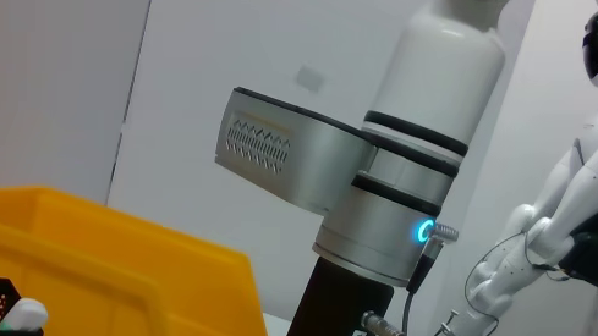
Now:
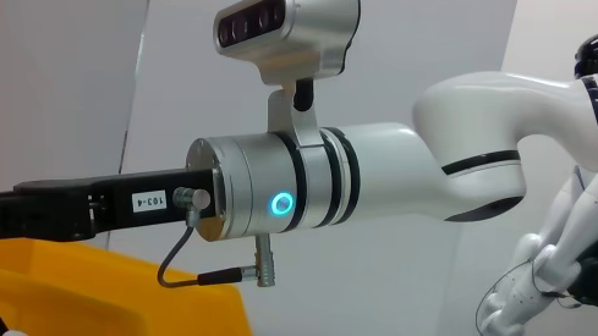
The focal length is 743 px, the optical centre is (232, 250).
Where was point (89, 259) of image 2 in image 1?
[95, 218]
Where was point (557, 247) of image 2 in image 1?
[551, 220]
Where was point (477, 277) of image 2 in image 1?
[467, 246]
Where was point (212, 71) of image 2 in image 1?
[223, 24]
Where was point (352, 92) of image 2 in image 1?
[368, 55]
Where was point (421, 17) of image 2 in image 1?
out of view
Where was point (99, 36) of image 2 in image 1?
out of view
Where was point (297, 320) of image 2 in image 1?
[297, 286]
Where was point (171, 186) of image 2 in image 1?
moved
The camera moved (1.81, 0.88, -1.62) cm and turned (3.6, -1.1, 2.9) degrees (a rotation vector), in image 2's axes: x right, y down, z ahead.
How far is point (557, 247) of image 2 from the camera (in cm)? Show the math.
In image 1: (551, 220)
Lens distortion: small
With the camera's turn undone = (551, 220) rotated by (-3.6, 1.1, -2.9) degrees = (567, 250)
Disparity in x = 567 - 557 = 10 px
Pixels from centre = 567 - 232 = 335 px
Depth = (focal length × move right - pixels from centre × move ahead) / disparity = (743 × 1.81 - 335 × (-1.62)) / 10 = (1344.83 - (-542.7)) / 10 = 1887.53 / 10 = 188.8 cm
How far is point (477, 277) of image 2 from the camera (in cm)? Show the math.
In image 1: (467, 246)
Lens distortion: small
With the camera's turn undone = (467, 246) rotated by (-3.6, 1.1, -2.9) degrees = (484, 280)
Disparity in x = 484 - 477 = 7 px, too small to triangulate
Estimated depth ≈ 252.6 cm
